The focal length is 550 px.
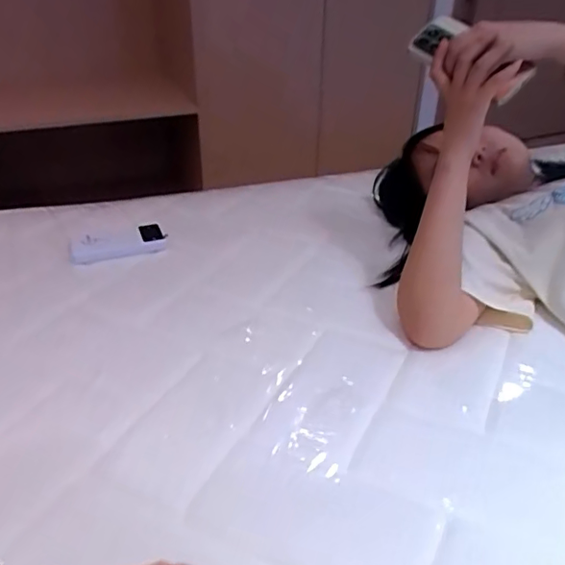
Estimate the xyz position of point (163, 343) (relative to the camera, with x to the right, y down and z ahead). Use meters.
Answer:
(-0.151, 0.078, 0.695)

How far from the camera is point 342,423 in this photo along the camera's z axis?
559mm

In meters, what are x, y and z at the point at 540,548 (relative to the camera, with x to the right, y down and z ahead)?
(0.215, 0.221, 0.455)

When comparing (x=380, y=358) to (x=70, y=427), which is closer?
(x=70, y=427)

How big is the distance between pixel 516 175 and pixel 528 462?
50.3cm

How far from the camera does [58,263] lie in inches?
33.32

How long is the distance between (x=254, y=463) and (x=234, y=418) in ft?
0.195

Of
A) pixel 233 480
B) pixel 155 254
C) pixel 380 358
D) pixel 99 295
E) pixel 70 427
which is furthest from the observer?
pixel 155 254

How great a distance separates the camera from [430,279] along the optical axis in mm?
746

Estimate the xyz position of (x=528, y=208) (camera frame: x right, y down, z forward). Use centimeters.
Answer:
(34.0, -10.3, 75.6)

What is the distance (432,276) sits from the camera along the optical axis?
2.445 feet

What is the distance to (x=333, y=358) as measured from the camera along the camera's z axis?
2.136 ft

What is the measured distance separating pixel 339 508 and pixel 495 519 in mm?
136

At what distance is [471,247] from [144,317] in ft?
1.524

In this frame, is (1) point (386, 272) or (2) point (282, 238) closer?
(1) point (386, 272)

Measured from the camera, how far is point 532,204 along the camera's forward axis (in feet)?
2.470

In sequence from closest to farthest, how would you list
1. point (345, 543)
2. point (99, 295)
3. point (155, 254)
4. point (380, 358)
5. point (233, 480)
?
point (345, 543) < point (233, 480) < point (380, 358) < point (99, 295) < point (155, 254)

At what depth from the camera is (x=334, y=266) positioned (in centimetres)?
85.4

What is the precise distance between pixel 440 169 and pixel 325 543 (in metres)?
0.466

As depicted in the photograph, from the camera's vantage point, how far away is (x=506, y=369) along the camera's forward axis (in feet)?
2.083

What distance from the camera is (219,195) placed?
1133 millimetres

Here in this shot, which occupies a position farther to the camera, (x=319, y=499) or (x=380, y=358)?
(x=380, y=358)

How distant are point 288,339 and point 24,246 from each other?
507 millimetres
